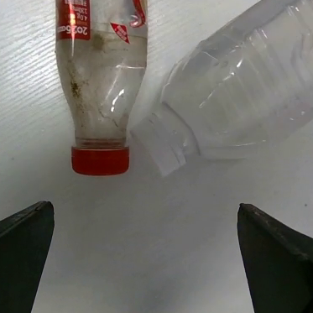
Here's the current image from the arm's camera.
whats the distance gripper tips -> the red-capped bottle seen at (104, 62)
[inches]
approx. 4.3 in
